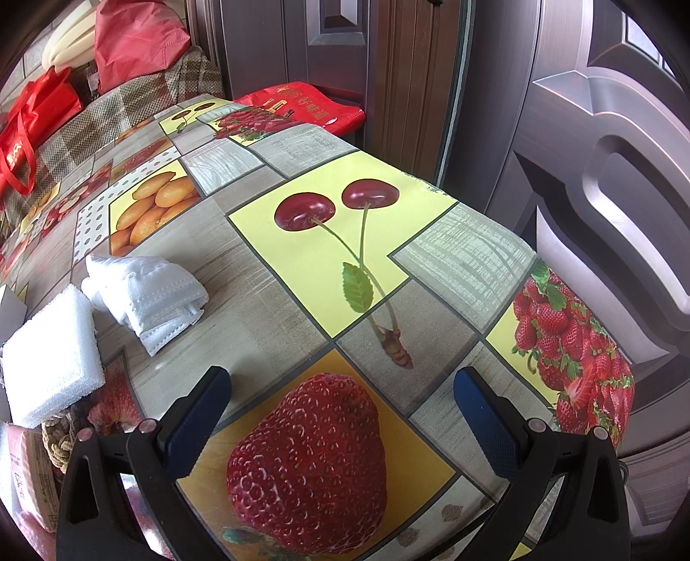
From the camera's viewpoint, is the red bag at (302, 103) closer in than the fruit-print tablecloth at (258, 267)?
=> no
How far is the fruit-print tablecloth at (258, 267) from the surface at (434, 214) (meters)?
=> 0.112 meters
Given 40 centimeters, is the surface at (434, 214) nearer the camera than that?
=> yes
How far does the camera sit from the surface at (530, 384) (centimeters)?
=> 10.1 centimeters
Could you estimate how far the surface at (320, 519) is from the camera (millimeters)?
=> 77 millimeters
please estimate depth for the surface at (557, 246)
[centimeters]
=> 31.5 centimeters
